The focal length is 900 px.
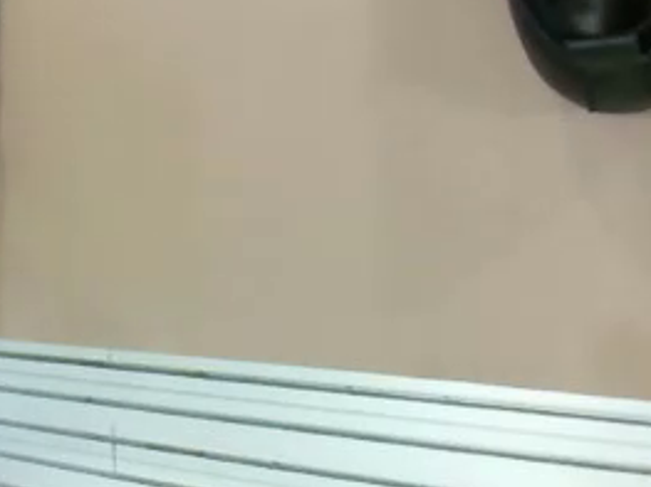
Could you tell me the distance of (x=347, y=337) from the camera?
17.01 inches

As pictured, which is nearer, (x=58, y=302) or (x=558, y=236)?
(x=558, y=236)

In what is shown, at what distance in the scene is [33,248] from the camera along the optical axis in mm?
503

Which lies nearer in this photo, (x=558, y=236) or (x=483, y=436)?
(x=558, y=236)

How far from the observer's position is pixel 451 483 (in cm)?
56.2

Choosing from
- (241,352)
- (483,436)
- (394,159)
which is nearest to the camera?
(394,159)

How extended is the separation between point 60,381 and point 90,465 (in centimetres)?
7.2

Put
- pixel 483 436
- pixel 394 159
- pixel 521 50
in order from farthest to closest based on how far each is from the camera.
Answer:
pixel 483 436, pixel 394 159, pixel 521 50

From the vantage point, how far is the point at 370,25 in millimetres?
410

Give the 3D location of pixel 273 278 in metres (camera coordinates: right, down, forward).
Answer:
(-0.025, 0.017, 0.445)

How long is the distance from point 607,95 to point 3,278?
36.6cm

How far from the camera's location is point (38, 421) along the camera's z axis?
2.305ft

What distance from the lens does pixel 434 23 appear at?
1.306ft

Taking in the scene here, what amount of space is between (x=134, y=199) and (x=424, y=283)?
162 mm

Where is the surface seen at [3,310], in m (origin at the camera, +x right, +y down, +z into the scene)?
(-0.194, 0.038, 0.519)

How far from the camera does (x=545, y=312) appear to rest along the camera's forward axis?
0.39 metres

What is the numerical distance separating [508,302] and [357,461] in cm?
23.0

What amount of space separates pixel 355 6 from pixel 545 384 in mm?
192

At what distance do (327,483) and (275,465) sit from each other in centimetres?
4.0

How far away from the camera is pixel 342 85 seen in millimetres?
419

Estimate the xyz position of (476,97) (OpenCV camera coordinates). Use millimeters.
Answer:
(68, -65, 395)

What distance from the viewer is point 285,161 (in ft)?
1.43
